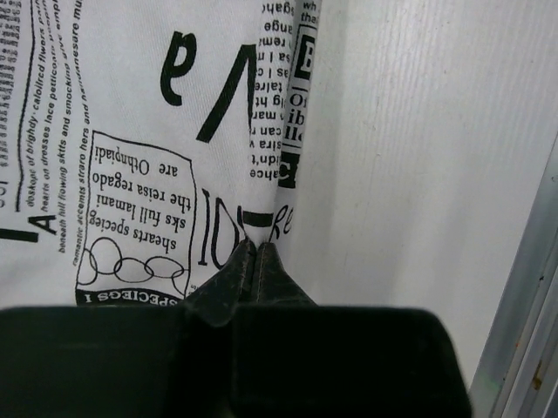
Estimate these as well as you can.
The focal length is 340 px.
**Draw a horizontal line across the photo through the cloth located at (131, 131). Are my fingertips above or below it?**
In the photo, the fingertips are below the cloth located at (131, 131).

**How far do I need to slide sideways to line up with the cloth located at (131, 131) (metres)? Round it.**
My estimate is 0.07 metres to the left.

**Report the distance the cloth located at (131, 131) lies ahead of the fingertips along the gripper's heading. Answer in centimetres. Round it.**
Around 6 centimetres to go.

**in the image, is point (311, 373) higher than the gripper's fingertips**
No.

